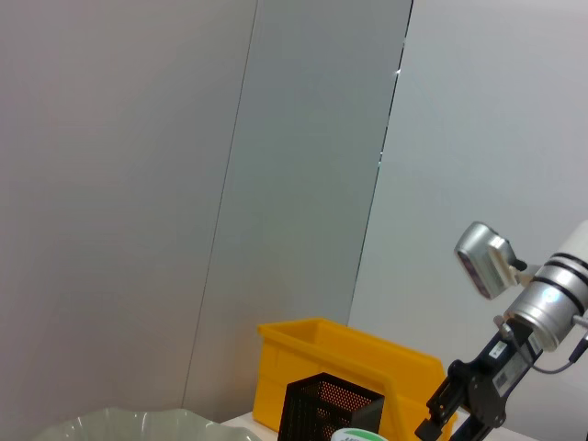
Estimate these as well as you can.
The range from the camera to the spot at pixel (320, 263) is 34.3 in.
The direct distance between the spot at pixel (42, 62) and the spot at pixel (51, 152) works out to 2.8 in.
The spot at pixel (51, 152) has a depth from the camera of 18.2 in.
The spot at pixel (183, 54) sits 22.0 in from the camera.
